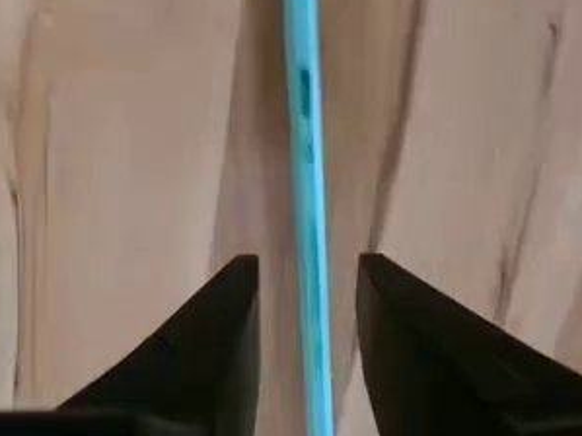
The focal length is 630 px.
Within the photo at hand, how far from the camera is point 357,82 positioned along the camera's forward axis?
159 millimetres

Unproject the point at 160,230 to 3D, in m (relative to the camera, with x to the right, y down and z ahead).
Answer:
(-0.036, 0.003, 0.174)

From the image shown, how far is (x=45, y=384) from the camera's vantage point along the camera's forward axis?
0.194 meters

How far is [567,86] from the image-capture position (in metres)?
0.160

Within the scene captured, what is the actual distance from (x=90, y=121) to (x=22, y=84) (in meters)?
0.019

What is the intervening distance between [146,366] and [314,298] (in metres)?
0.113

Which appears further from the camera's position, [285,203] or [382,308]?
[285,203]

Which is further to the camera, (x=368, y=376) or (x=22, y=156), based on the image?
(x=22, y=156)

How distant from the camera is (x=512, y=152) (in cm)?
16.7

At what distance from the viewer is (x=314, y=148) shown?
0.159m

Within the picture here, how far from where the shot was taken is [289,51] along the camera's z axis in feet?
0.496

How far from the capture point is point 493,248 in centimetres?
17.7

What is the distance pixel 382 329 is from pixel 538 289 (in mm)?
107

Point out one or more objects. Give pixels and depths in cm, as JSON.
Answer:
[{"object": "teal pencil", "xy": [300, 131], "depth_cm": 15.7}]

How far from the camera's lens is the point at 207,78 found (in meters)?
0.157

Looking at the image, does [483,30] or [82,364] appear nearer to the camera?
[483,30]

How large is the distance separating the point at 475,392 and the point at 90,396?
3.8cm

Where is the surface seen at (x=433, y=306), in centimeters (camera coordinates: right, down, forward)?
(1.9, 1.2, 8.6)
